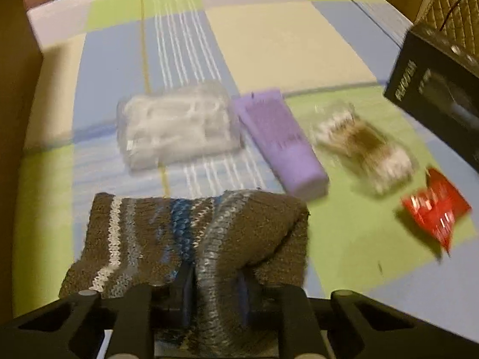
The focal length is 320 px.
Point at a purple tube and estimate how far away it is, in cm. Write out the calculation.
Location: (278, 139)
Opposite edges: (263, 157), (303, 133)
Size in pixels = sqrt((303 - 263)^2 + (157 - 133)^2) = 47 px
True size ≈ 3.2 cm
Depth = focal length * true size / size in pixels = 320 * 3.2 / 47 = 21.8 cm
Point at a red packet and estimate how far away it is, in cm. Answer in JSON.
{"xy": [435, 209], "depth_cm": 17.6}
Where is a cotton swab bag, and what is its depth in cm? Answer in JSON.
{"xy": [363, 146], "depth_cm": 20.7}
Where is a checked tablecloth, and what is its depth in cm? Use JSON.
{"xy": [269, 36], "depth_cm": 31.2}
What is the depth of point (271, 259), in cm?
13.8
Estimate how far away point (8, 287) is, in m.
0.171
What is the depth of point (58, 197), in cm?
21.4
